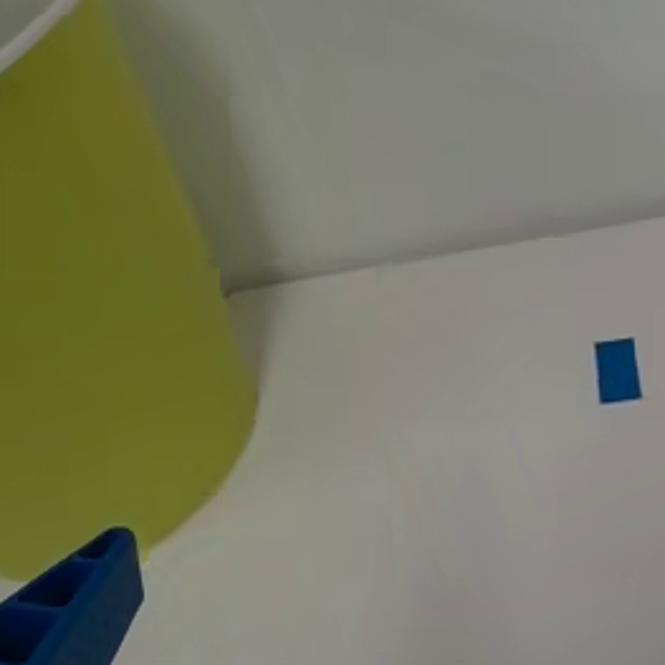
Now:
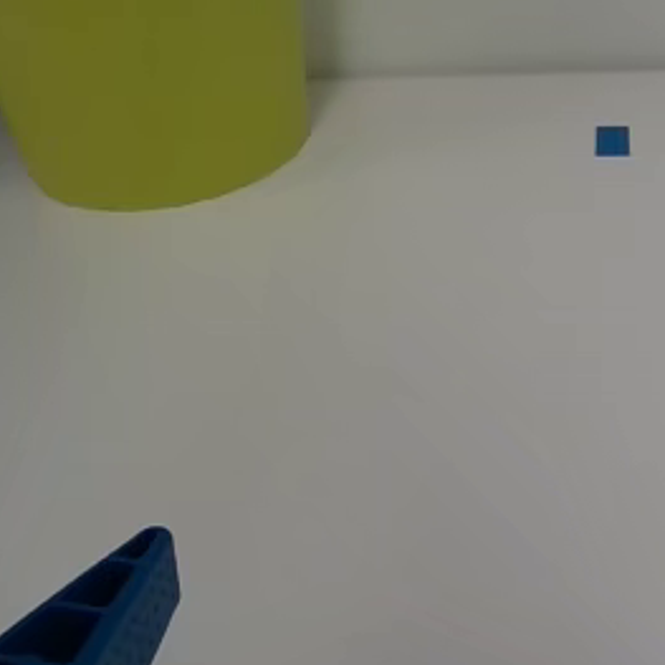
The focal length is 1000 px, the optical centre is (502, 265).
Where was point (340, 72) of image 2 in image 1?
[284, 272]
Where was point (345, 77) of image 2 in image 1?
[291, 276]
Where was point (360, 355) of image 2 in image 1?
out of view
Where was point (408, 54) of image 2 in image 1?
[360, 243]
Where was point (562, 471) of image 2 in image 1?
out of view
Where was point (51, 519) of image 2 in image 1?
out of view
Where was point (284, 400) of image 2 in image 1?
out of view
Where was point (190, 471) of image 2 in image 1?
out of view
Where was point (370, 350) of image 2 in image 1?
out of view
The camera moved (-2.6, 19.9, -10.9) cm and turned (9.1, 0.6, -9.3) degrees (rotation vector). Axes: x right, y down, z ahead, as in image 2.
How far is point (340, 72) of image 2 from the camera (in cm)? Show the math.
Same point in image 1: (284, 272)
Lens distortion: small
With the camera's turn undone = (284, 272) rotated by (-9.1, -0.6, 9.3) degrees = (259, 395)
Shift in y = 395 − 72 = 323 px
Pixels from centre = 395 − 265 = 130 px
Depth = (focal length × move down − pixels from centre × move ahead) / shift = (1000 × 19.9 − 130 × (-10.9)) / 323 = (19900 − (-1417)) / 323 = 21317 / 323 = 66.0 cm
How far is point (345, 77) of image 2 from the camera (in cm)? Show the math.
Same point in image 1: (291, 276)
Lens distortion: small
With the camera's turn undone = (291, 276) rotated by (-9.1, -0.6, 9.3) degrees = (266, 400)
Shift in y = 400 − 77 = 323 px
Pixels from centre = 400 − 265 = 135 px
Depth = (focal length × move down − pixels from centre × move ahead) / shift = (1000 × 19.9 − 135 × (-10.9)) / 323 = (19900 − (-1471.5)) / 323 = 21371.5 / 323 = 66.2 cm
